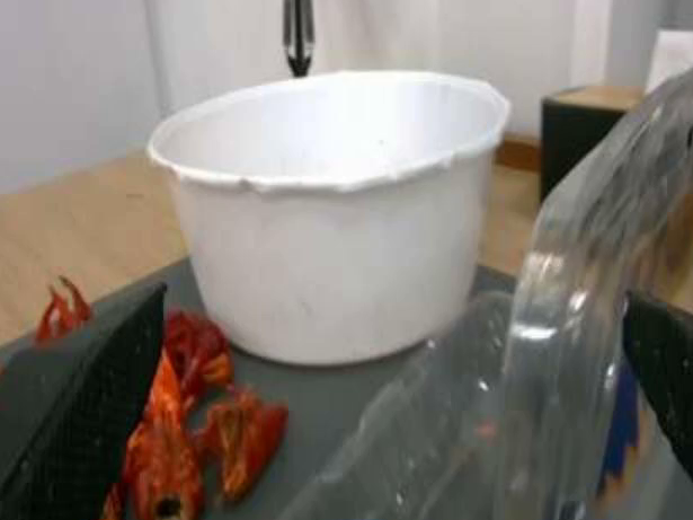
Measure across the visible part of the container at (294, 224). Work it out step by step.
True span: about 17.0 cm
Edge pixels: (187, 242), (485, 194)
Apparent span = sqrt((485 - 187)^2 + (242 - 194)^2) = 302 px
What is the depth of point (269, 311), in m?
0.30
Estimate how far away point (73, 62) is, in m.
1.02
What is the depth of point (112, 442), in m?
0.10
